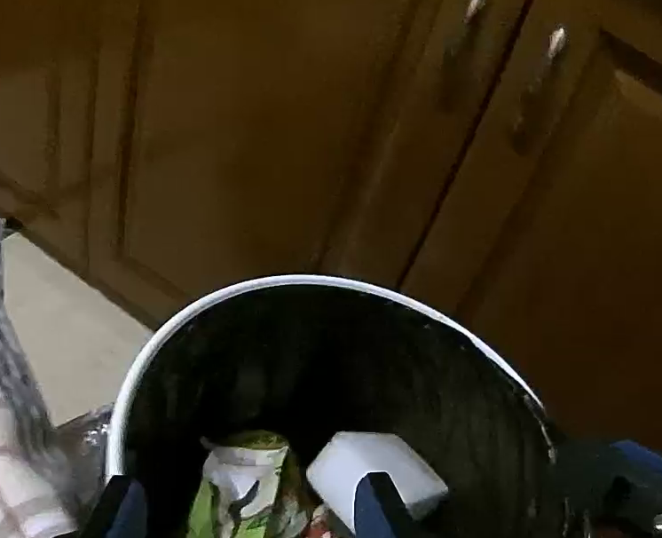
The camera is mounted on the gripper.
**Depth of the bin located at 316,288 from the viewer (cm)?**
25.9 centimeters

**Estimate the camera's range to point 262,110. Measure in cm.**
55.0 centimeters

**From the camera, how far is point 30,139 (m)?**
0.758 meters

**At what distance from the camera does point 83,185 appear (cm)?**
74.5 centimeters

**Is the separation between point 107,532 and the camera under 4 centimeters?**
No

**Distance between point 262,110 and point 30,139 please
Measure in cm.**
44.9 centimeters

